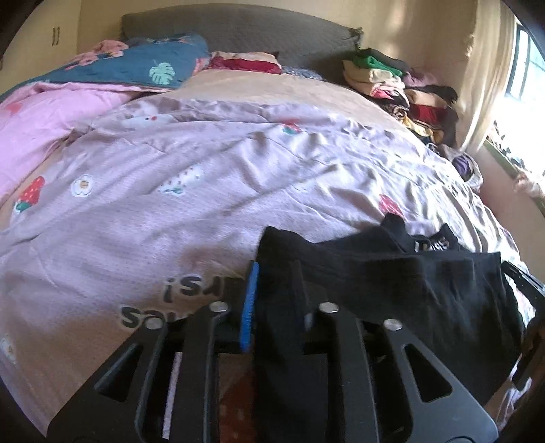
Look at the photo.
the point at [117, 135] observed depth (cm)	26.8
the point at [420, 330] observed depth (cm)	12.6
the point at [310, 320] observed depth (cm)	7.4
